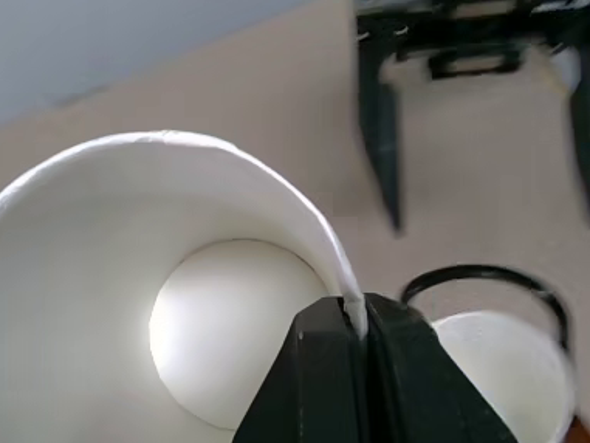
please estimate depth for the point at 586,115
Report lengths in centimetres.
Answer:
about 21.4 centimetres
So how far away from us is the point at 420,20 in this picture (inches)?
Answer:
about 8.9 inches
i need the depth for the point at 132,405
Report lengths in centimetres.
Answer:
about 14.4 centimetres
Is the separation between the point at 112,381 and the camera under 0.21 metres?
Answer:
yes
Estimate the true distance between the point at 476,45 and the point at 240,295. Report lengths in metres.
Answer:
about 0.144 metres
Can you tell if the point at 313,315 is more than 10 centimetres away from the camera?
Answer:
no
